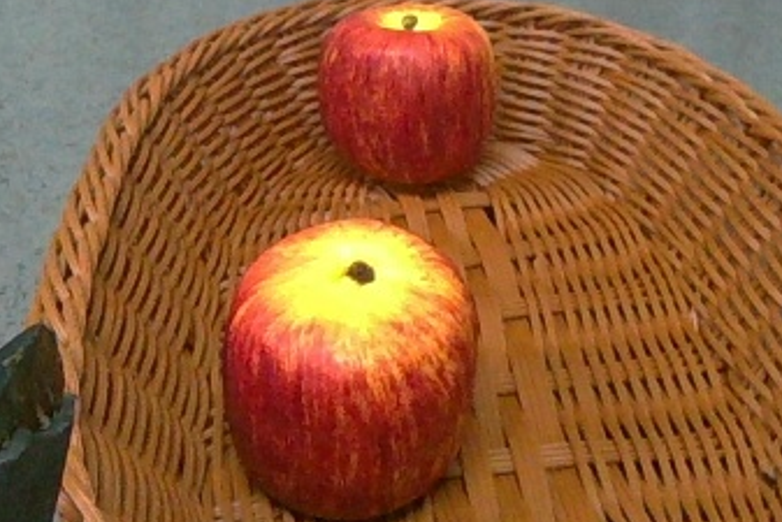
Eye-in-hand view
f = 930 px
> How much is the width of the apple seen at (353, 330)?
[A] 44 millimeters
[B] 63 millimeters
[B] 63 millimeters
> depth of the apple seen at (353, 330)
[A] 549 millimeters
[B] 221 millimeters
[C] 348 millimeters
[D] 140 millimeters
[B] 221 millimeters
